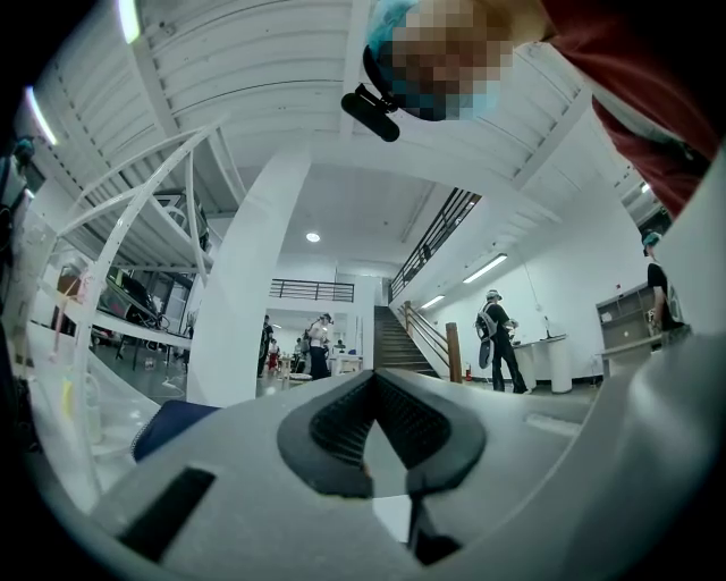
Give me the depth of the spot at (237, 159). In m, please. 1.183 m
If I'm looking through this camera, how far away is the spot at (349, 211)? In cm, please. 550.2 cm
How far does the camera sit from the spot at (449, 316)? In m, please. 4.692 m
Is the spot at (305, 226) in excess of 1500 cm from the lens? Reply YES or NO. NO
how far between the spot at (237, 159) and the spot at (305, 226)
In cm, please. 506.0 cm
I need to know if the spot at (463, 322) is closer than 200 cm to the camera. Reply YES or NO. NO
